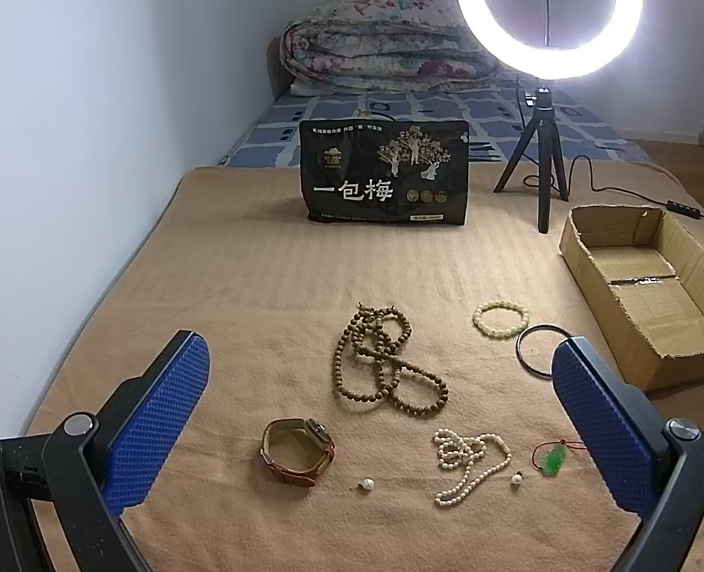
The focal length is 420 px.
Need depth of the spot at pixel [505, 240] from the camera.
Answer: around 21.4 inches
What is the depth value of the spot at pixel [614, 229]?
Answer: around 19.1 inches
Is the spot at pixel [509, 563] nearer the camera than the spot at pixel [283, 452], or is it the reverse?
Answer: the spot at pixel [509, 563]
